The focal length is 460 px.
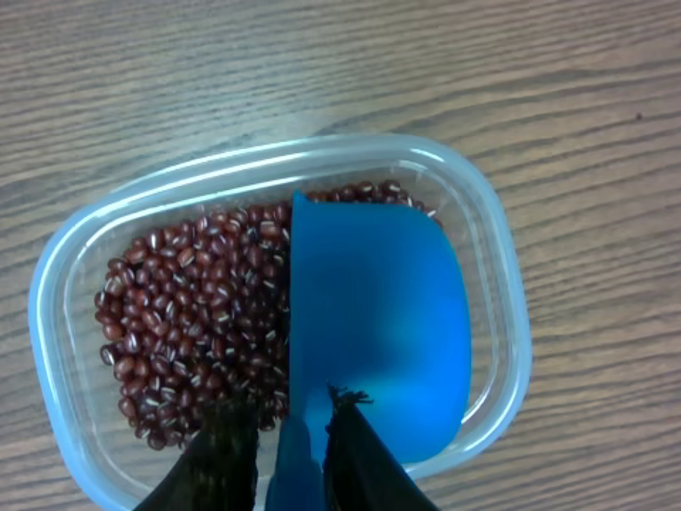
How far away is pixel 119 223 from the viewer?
0.480ft

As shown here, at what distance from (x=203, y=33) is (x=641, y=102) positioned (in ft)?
0.727

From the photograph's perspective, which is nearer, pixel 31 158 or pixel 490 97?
pixel 31 158

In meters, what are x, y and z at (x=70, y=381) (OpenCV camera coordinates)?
(-0.088, 0.041, 0.142)

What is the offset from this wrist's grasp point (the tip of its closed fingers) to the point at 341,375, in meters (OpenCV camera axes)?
(0.009, -0.006, 0.014)

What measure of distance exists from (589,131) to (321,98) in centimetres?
13.7

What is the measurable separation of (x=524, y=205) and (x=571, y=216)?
0.084ft

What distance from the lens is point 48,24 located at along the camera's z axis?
0.199 m

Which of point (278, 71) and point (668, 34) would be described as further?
point (668, 34)

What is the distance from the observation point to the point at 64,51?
0.200 meters

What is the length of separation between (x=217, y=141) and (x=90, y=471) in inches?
5.72

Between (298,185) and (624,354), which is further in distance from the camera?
(624,354)

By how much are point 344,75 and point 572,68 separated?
0.380 ft

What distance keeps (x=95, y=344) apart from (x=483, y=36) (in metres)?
0.223

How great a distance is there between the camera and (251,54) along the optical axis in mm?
214

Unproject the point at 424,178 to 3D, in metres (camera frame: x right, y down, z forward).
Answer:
(0.029, -0.027, 0.166)

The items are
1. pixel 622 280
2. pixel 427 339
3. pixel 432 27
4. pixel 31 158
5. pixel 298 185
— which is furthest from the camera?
pixel 622 280

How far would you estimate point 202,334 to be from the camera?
0.172 metres

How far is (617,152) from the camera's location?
0.246 meters

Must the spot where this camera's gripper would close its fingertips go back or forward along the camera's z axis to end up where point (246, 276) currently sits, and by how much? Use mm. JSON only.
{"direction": "forward", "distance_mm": 80}

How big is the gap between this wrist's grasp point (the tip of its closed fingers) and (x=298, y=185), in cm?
9.0

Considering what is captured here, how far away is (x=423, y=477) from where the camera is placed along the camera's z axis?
0.233 m

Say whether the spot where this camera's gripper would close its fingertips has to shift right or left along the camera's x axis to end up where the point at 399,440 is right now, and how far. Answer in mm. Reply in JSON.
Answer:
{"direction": "right", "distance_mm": 23}

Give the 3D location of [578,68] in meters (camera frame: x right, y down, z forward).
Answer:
(0.118, -0.094, 0.241)

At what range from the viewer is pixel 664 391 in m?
0.255

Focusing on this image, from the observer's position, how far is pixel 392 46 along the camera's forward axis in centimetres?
22.5

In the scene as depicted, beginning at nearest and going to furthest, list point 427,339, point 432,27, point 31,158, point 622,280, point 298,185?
1. point 427,339
2. point 298,185
3. point 31,158
4. point 432,27
5. point 622,280
